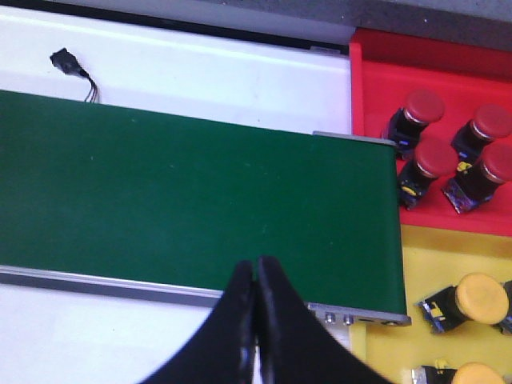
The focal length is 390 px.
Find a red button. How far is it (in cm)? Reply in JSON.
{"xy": [424, 106], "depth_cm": 37.1}
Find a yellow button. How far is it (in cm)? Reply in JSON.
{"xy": [481, 296], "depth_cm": 29.3}
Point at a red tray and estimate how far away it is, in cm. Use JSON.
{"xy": [394, 64], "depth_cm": 49.1}
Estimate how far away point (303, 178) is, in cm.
33.3
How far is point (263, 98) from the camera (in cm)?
45.4
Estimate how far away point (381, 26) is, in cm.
43.7
